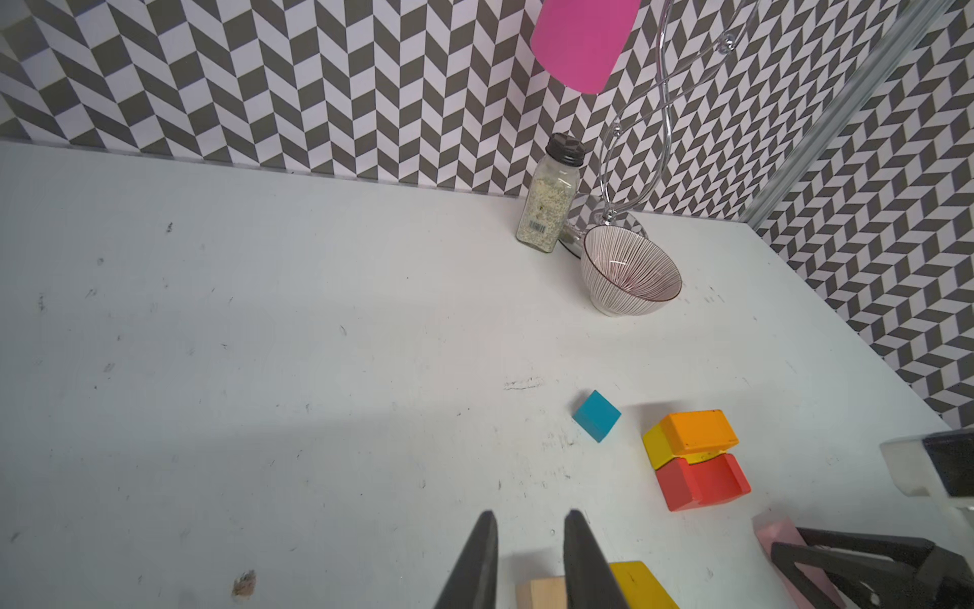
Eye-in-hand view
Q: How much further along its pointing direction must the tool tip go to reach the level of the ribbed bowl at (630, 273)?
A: 0.342m
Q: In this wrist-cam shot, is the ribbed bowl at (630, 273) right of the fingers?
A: yes
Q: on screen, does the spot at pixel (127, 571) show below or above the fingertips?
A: below
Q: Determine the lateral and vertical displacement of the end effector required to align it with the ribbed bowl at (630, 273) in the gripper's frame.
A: right by 0.133m, down by 0.037m
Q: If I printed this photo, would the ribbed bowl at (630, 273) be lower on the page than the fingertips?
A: no
